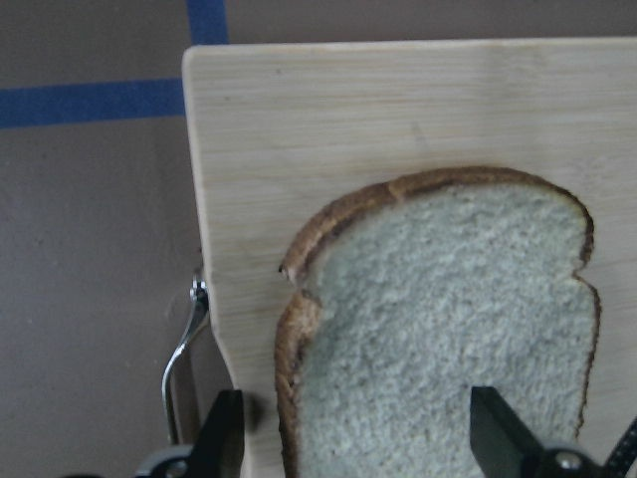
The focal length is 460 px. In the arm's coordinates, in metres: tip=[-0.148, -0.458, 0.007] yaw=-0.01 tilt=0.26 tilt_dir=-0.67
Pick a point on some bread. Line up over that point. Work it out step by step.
Bread: at (439, 284)
Spot straight below the gripper: (355, 408)
Error right in the picture ≈ 0.020 m
Error up in the picture ≈ 0.050 m
Picture right, in the arm's axes = (cos(yaw), sin(yaw)) = (cos(-0.01), sin(-0.01)) = (1.000, -0.010)
Picture up, in the arm's axes = (-sin(yaw), cos(yaw)) = (0.010, 1.000)
Move = error right × picture right + error up × picture up = 0.020 × (1.000, -0.010) + 0.050 × (0.010, 1.000) = (0.021, 0.050) m
New position = tip + move = (-0.148, -0.458) + (0.021, 0.050) = (-0.127, -0.408) m
Length of the move = √(0.021² + 0.050²) = 0.054 m
Lined up already (within 0.02 m)? 0.054 ≥ 0.02, so no
